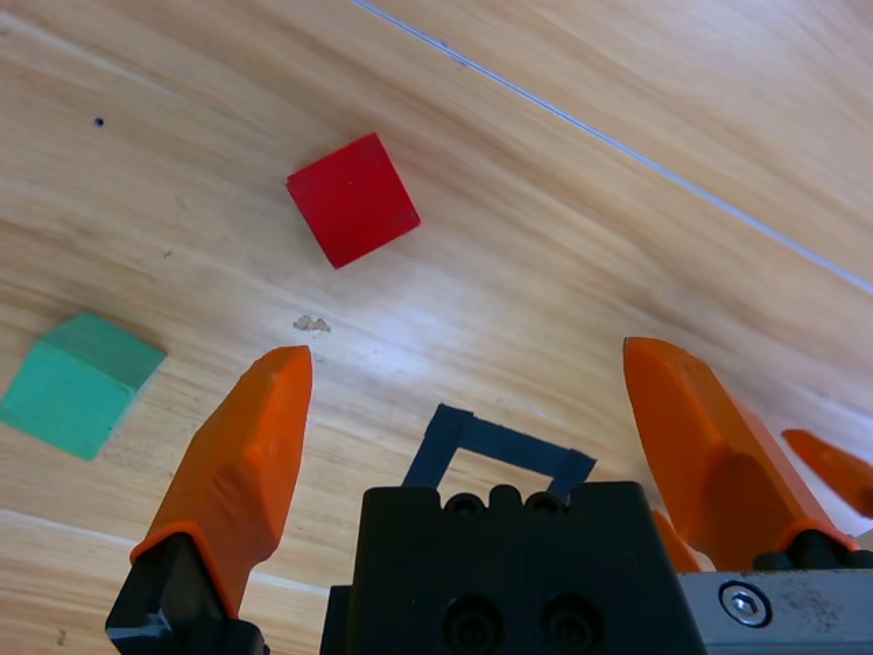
Rotating the picture 90 degrees counterclockwise, which would sit farther right, the red cube at [351, 198] or the black tape rectangle?
the black tape rectangle
Suppose the red cube at [351, 198] was accidentally set down in the black tape rectangle's spot. To return it, should it go left or right in this view?
left
Say someone nudges the green cube at [75, 382] straight toward the middle of the picture. Would it slide right or left?
right
To move the green cube at [75, 382] toward the middle of the image, do I slide it left or right?
right
If this photo were mirrored by mistake, on which side of the red cube at [351, 198] would the black tape rectangle appear, left or right?
left
